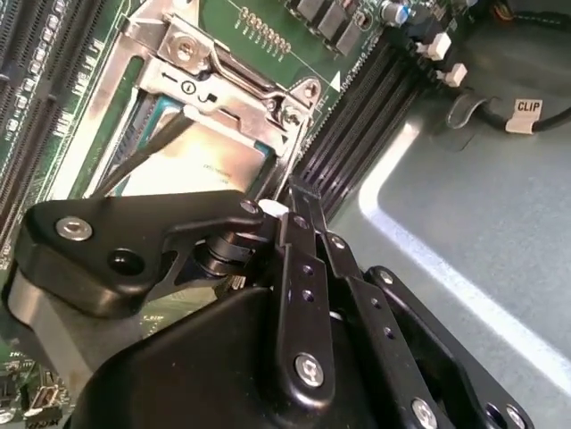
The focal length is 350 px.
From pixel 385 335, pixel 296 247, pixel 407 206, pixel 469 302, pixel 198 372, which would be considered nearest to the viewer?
pixel 198 372

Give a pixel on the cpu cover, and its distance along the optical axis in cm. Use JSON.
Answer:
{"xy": [234, 81], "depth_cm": 11.4}

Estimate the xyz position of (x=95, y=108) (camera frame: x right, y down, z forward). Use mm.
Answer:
(-55, -30, 101)

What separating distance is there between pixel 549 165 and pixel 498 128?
2.6 cm

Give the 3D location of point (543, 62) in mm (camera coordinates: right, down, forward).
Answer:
(104, -61, 140)

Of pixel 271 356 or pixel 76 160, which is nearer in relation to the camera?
pixel 271 356

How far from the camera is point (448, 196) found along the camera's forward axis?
16.1cm

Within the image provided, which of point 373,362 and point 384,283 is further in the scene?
point 384,283

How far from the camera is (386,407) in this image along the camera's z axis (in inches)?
2.56

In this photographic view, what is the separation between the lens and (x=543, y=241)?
0.432ft

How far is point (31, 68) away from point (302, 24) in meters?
0.081

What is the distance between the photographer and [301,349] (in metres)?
0.066

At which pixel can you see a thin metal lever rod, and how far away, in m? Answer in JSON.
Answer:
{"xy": [135, 161], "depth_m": 0.111}

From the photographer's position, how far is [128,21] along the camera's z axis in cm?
9.4

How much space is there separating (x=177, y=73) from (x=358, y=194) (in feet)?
0.374

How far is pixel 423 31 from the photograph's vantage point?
0.127 m

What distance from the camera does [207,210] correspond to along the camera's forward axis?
0.097 metres

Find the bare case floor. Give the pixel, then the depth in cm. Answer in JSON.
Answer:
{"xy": [463, 223], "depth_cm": 15.3}

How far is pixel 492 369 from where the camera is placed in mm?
130

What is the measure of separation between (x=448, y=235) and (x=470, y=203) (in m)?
0.017
